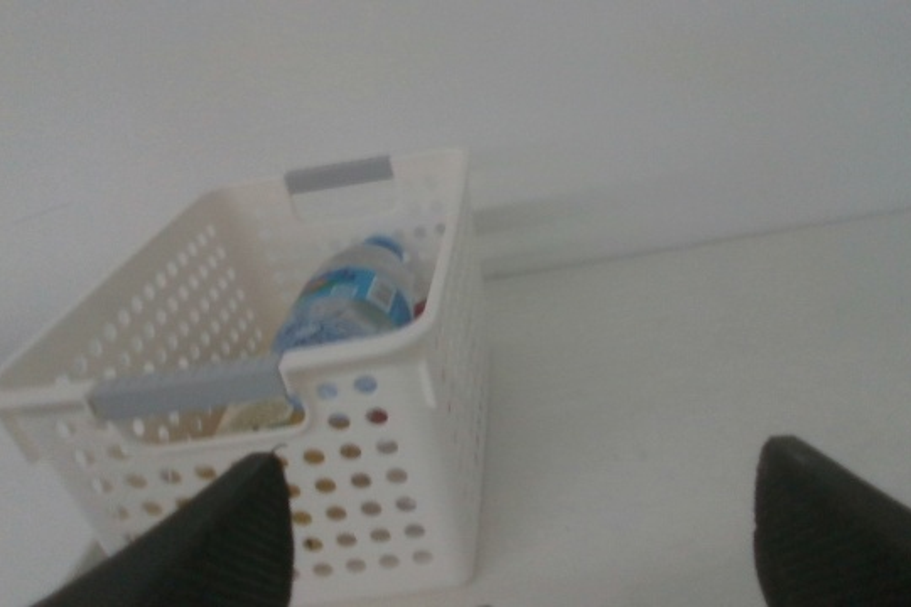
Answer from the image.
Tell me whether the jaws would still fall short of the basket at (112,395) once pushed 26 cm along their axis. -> Nope.
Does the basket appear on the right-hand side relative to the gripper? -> Nope.
